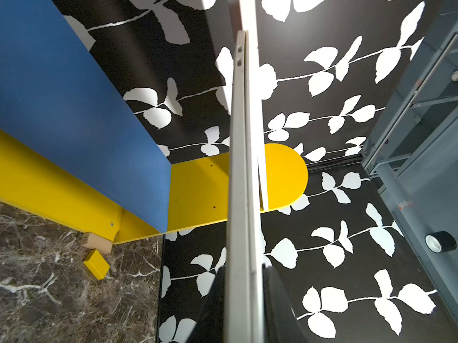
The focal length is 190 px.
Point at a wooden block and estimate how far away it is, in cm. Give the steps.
Location: (92, 241)
Edges: (82, 237), (111, 249)
Size in pixels = √((111 − 82)² + (249 − 237)²) = 31 px
Actual size ≈ 7.1 cm
Distance = focal length × actual size / size in pixels = 190 × 7.1 / 31 = 43.5 cm
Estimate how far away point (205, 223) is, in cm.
49.2
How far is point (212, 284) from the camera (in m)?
0.079
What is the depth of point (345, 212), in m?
0.827
